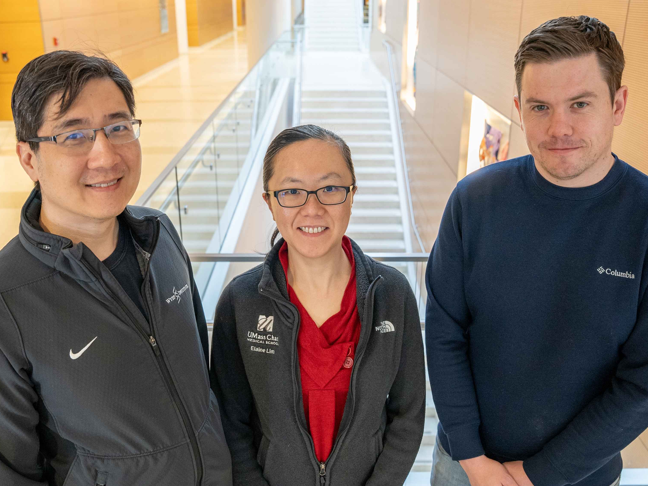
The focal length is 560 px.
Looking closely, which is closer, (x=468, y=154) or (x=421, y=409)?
(x=421, y=409)

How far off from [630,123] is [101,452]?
3.12 m

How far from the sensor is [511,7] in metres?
5.14

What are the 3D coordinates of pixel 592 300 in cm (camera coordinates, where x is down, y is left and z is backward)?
(15, -69, -146)

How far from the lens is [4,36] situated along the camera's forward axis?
8.81 m

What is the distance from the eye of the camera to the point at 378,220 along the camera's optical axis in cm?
1147

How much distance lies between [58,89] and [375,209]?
1067 centimetres

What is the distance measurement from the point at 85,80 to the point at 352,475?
121cm

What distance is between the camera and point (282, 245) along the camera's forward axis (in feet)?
5.28

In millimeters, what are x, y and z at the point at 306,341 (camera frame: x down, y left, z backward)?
(262, 49, -1485)

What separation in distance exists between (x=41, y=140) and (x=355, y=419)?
1.02m

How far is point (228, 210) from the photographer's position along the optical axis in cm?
747

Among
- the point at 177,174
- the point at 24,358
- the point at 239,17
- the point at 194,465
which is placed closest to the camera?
the point at 24,358

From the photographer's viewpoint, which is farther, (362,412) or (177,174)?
(177,174)

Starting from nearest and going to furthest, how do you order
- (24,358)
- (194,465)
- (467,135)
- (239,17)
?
(24,358) → (194,465) → (467,135) → (239,17)

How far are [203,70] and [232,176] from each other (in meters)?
10.8

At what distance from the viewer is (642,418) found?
1.45m

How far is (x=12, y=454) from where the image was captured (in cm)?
117

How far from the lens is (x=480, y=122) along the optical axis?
631cm

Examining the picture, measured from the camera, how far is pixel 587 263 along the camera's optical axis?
1.47m

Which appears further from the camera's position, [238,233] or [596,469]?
[238,233]

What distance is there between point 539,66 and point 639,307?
664mm

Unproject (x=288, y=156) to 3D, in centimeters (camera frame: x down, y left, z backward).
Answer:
(-23, 10, -148)
